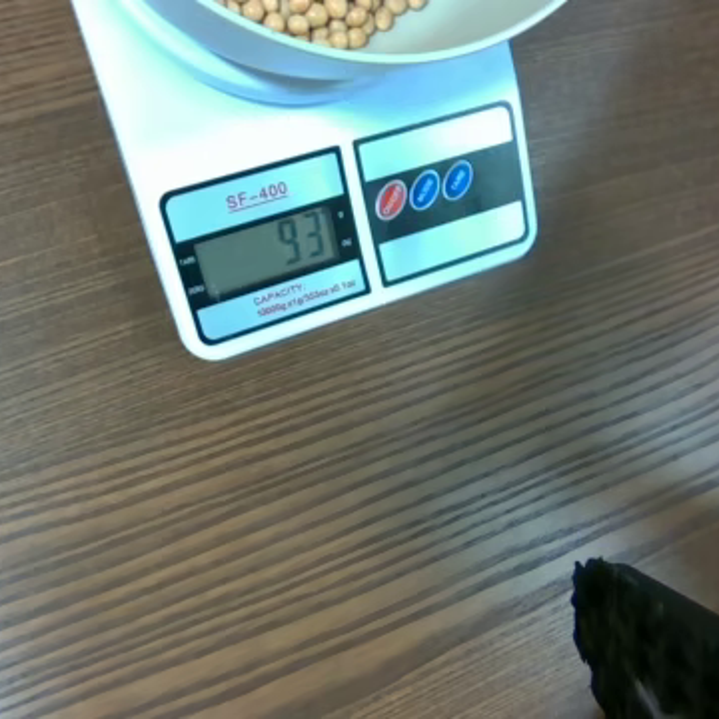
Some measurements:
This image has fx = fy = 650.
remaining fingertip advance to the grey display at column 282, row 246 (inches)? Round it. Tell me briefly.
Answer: 6 inches more.
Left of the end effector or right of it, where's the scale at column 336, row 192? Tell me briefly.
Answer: My answer: right.
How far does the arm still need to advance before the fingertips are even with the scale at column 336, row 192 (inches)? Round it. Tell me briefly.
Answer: 7 inches forward.
